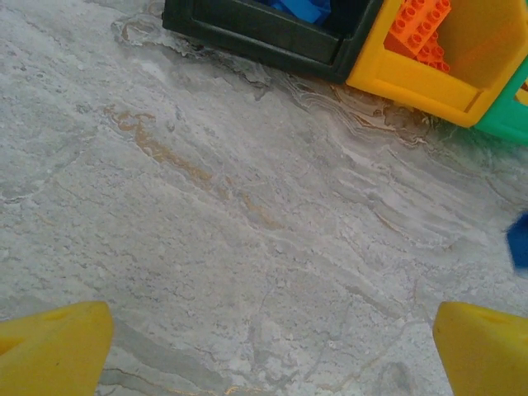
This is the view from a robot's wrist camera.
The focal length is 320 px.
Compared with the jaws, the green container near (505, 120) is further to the right in the image.
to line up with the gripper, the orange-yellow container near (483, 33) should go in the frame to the left.
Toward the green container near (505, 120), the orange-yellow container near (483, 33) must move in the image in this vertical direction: down.
